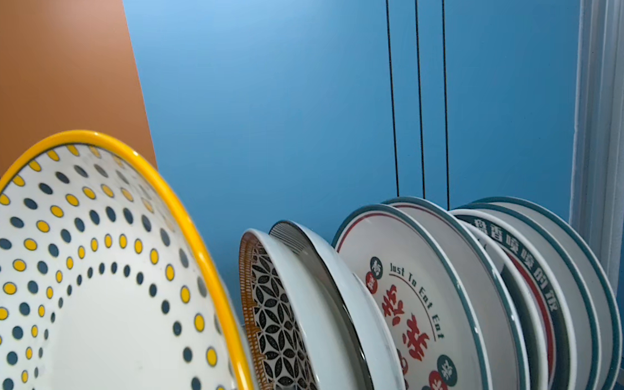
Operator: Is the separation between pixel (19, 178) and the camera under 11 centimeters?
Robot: no
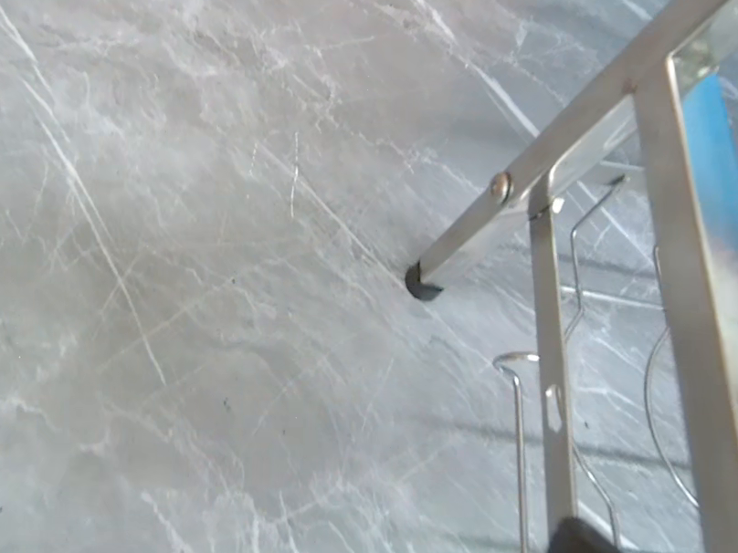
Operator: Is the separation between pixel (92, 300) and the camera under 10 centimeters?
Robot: no
